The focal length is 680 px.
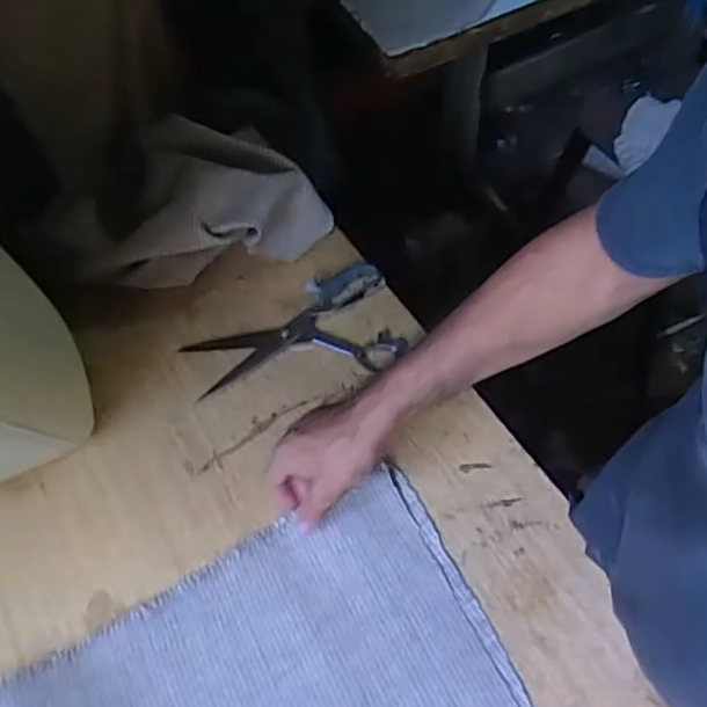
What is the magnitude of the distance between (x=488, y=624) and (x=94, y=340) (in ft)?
1.674

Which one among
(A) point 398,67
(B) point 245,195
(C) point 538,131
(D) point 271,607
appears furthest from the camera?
(C) point 538,131

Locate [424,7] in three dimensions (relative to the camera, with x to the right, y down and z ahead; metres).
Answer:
(0.122, -0.593, 1.159)

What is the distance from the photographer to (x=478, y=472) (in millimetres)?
653

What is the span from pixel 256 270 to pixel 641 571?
533 millimetres

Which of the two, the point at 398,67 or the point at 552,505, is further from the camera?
the point at 398,67

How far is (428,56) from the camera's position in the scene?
1027 mm

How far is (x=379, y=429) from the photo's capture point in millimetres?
544

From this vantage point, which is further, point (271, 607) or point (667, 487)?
point (271, 607)

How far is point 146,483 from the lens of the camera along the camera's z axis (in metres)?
0.675

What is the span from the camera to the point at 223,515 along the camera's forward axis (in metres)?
0.653

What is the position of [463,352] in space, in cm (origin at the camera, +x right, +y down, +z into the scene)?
(8.4, 0.0, 51.9)

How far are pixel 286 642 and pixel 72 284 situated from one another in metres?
0.448

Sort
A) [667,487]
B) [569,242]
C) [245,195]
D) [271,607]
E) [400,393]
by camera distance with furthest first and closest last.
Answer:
[245,195], [271,607], [400,393], [569,242], [667,487]

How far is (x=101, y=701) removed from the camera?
0.562m

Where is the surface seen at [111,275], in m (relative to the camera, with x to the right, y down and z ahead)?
(-0.273, -0.088, 0.765)

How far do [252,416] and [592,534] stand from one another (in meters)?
0.346

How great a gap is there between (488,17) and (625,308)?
74.2 cm

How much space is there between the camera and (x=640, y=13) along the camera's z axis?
1.782 m

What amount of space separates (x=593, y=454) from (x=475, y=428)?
987mm

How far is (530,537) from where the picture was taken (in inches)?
24.37

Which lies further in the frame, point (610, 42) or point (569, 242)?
point (610, 42)

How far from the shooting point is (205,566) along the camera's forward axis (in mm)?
624
